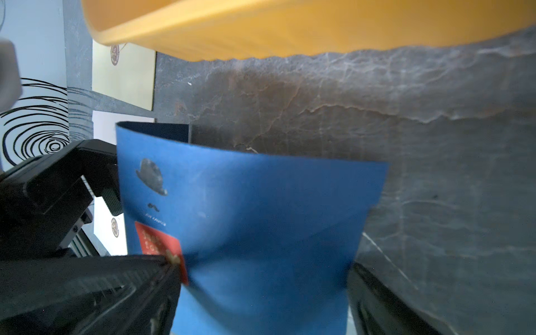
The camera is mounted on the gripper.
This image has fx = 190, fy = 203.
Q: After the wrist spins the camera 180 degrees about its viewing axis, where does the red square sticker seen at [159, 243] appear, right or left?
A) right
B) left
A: A)
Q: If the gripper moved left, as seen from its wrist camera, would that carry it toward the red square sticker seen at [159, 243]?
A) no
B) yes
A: B)
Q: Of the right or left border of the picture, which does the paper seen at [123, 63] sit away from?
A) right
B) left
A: A)
